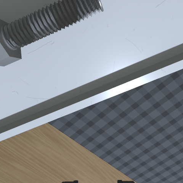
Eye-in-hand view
Would the bolt at (27, 29) be more than 20 centimetres from the camera in this shot?
Answer: no
Of the surface at (88, 24) and the surface at (107, 151), which lies nearer to the camera?
Answer: surface at (88, 24)
Camera distance of the surface at (128, 36) (centimeters)? Leave out the unit.
Answer: 14.0
How long would a straight line from the bolt at (27, 29) to the surface at (81, 93) be (centimeters)? Leave out the unit.
Answer: 6.6
From this vantage point, how far off is the surface at (81, 93) (centimeters)? Leave out the unit.
Answer: 16.3
